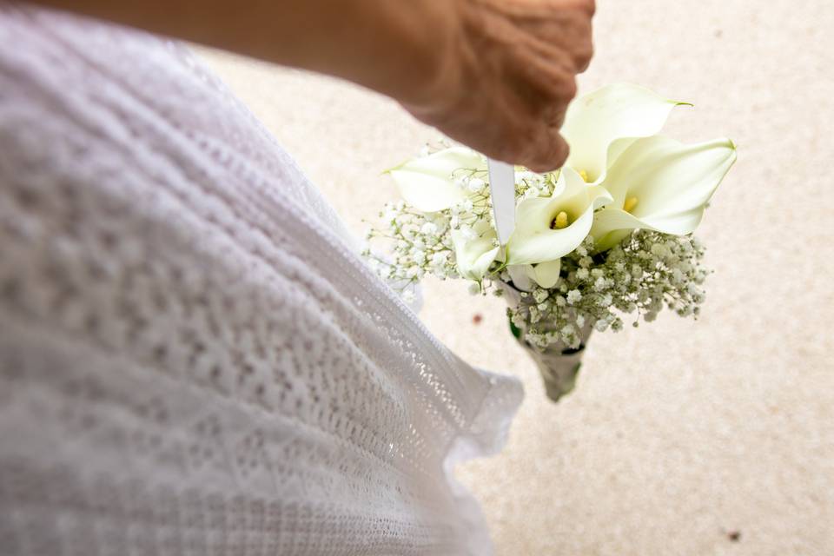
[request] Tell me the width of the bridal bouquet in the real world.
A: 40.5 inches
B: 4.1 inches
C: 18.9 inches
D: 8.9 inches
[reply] D
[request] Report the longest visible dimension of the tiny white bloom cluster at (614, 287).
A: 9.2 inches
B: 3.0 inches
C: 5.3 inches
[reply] C
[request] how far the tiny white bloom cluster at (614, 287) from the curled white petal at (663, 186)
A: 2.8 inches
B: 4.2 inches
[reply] A
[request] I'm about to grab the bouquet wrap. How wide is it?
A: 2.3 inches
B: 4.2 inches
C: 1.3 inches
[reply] A
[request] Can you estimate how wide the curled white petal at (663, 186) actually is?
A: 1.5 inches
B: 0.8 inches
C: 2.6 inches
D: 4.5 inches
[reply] C
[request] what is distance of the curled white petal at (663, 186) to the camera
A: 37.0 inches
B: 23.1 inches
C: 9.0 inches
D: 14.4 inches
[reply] B
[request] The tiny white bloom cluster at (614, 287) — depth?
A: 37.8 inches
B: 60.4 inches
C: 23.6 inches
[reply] C
